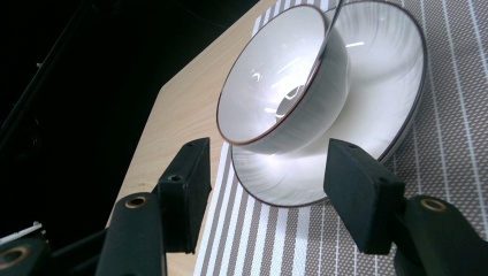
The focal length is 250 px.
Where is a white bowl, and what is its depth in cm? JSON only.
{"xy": [283, 94], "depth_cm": 23.6}
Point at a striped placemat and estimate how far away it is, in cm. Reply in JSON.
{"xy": [262, 239], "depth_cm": 22.2}
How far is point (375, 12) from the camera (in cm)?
18.8
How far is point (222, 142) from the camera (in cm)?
35.1
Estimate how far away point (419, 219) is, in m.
0.06
